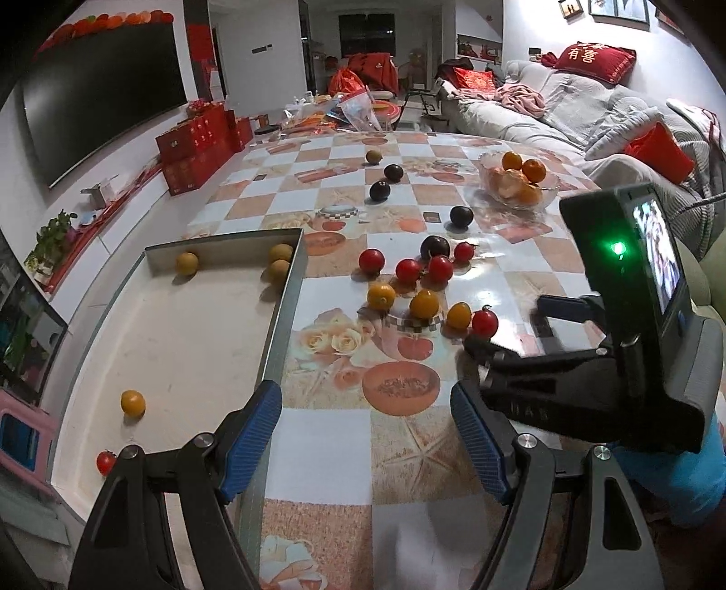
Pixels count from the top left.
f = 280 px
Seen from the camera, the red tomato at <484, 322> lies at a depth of nineteen centimetres.
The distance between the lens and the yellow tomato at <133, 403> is fourteen centimetres.
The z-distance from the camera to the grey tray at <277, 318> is eighteen centimetres.
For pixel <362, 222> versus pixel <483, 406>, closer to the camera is pixel <483, 406>.
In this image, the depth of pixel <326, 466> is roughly fifteen centimetres.
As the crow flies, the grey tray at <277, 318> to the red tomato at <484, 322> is fifteen centimetres.
